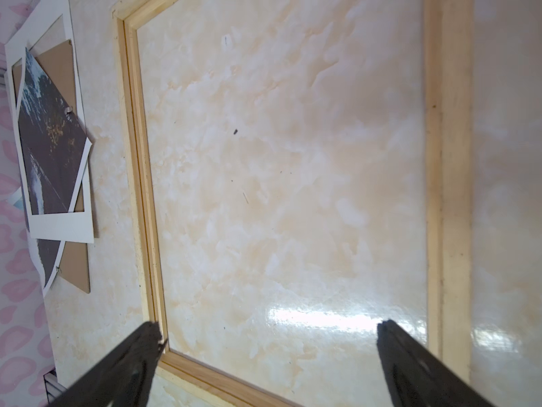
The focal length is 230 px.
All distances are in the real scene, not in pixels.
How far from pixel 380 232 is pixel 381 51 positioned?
11.9 centimetres

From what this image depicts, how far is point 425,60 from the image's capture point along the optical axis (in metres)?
0.147

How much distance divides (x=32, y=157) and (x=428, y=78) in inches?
26.87

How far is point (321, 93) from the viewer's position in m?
0.181

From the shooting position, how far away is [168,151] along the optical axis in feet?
0.898

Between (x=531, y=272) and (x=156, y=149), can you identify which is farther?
(x=156, y=149)

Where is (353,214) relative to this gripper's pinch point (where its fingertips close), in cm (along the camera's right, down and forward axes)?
(6.7, -4.3, 8.4)

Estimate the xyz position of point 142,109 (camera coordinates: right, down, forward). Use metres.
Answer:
(-0.165, -0.113, 0.289)

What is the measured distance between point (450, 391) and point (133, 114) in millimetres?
350

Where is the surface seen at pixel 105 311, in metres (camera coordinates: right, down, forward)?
(-0.290, 0.177, 0.390)

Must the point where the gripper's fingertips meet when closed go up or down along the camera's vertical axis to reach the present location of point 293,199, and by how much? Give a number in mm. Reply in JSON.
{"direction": "up", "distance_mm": 54}

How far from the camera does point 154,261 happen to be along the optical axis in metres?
0.300

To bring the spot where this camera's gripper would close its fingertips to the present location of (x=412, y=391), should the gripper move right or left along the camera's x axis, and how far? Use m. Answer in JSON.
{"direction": "right", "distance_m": 0.050}

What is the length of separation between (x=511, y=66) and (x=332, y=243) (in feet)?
0.473

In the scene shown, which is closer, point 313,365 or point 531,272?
point 531,272

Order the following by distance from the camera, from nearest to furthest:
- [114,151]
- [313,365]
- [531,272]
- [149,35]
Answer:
[531,272]
[313,365]
[149,35]
[114,151]

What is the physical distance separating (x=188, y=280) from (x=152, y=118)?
194 mm

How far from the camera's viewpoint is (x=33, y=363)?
0.571 m

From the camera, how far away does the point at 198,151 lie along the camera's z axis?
24.9 centimetres

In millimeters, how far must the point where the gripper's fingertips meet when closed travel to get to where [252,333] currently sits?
164

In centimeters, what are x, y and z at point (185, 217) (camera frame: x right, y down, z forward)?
(-10.3, 1.6, 27.0)

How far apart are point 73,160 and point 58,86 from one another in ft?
0.404

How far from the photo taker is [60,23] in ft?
1.215

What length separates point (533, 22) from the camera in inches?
4.90

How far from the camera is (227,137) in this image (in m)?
0.229

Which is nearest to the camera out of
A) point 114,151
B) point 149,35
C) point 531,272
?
point 531,272

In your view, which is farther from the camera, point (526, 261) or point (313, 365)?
point (313, 365)
